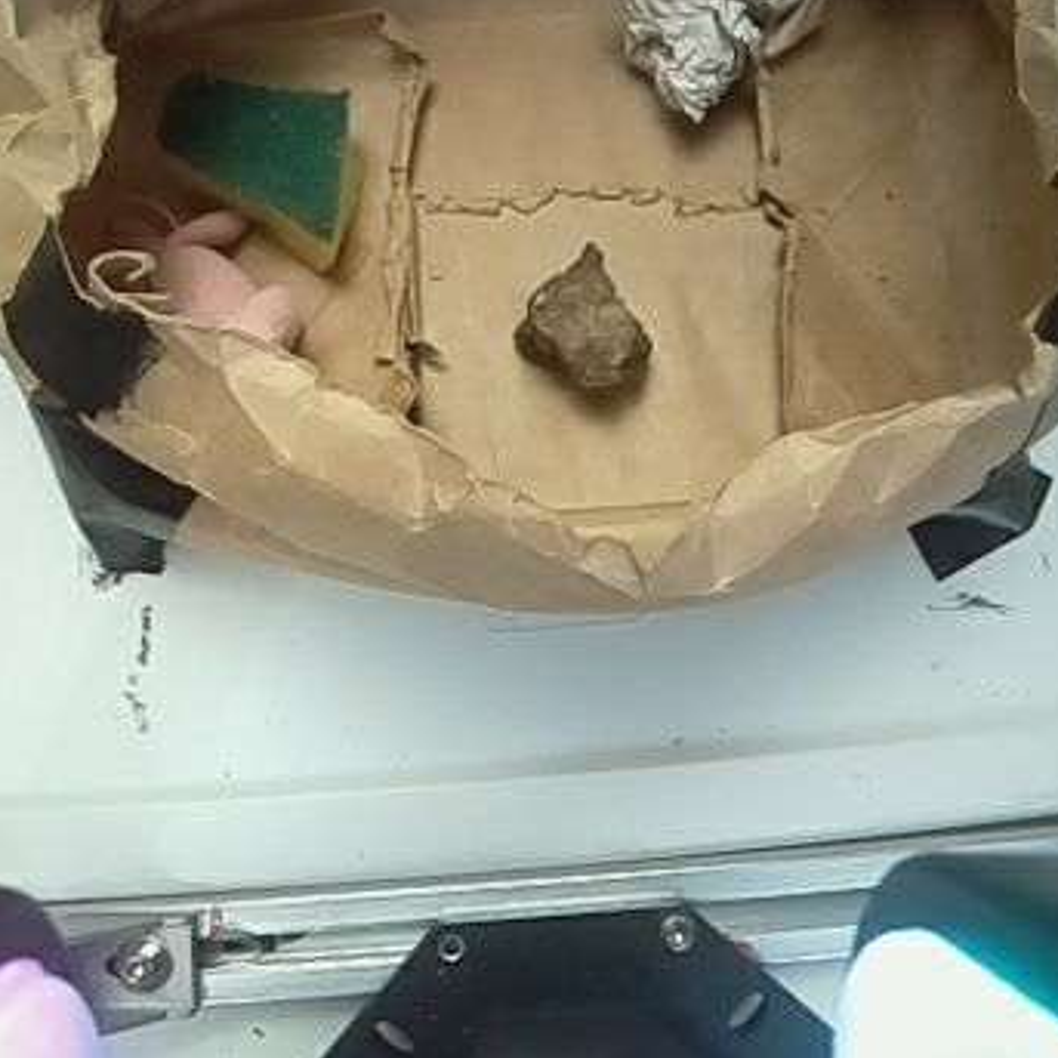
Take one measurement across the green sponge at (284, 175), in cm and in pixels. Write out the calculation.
Real size ≈ 4.9 cm
Edge pixels: (176, 161), (350, 184)
Apparent size = √((350 − 176)² + (184 − 161)²) = 176 px
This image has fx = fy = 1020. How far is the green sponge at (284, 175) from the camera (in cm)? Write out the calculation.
Depth = focal length × real size / apparent size = 1020 × 4.9 / 176 = 28.4 cm
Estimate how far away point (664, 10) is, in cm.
26.5
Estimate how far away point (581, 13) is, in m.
0.297
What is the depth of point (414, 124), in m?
0.295
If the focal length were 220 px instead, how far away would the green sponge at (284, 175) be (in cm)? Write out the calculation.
Depth = focal length × real size / apparent size = 220 × 4.9 / 176 = 6.1 cm
